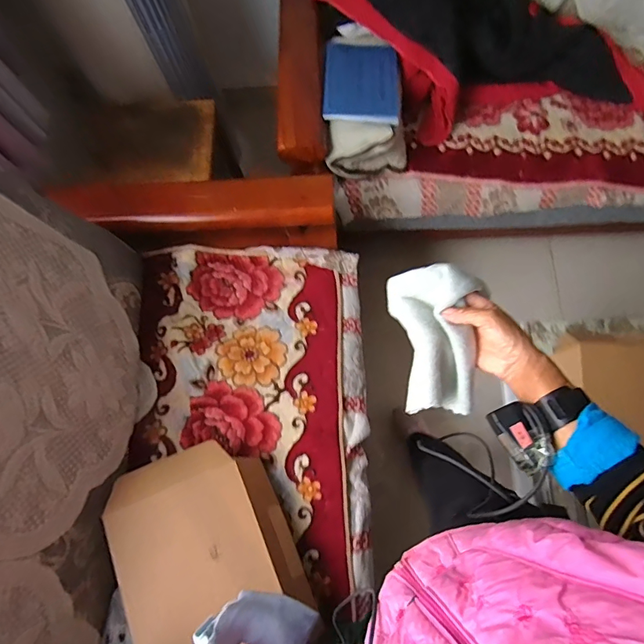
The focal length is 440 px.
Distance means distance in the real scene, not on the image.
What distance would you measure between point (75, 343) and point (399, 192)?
83.7cm

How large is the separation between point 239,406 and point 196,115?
730 millimetres

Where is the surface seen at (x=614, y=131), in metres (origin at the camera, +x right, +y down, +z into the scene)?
(0.777, -0.498, 1.156)

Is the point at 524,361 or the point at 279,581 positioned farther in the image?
the point at 279,581

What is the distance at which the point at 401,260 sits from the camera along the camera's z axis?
62.89 inches

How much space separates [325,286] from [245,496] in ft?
1.711

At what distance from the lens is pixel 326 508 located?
894 millimetres

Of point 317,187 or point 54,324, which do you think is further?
point 317,187

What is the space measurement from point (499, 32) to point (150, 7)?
86.3 cm

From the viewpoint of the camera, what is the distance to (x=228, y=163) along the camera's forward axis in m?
1.430

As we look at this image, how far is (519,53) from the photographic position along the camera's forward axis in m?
1.200

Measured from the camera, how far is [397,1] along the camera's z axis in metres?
1.132

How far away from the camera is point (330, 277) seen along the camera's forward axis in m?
1.104

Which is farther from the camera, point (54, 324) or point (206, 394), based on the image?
point (206, 394)

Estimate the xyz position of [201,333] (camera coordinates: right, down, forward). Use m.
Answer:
(-0.273, 0.034, 1.054)

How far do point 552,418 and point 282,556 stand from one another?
599 millimetres

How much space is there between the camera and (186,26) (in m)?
1.272

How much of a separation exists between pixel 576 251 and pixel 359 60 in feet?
2.864

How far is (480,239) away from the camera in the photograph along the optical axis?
1.523m

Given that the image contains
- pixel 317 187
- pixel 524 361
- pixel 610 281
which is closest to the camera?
pixel 524 361

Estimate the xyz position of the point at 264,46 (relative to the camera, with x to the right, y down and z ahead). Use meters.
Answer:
(-0.184, -0.921, 1.624)

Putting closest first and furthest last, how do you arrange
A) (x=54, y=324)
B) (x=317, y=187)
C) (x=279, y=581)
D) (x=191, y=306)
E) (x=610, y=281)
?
(x=279, y=581)
(x=54, y=324)
(x=317, y=187)
(x=191, y=306)
(x=610, y=281)

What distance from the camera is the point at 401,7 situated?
113.7 cm
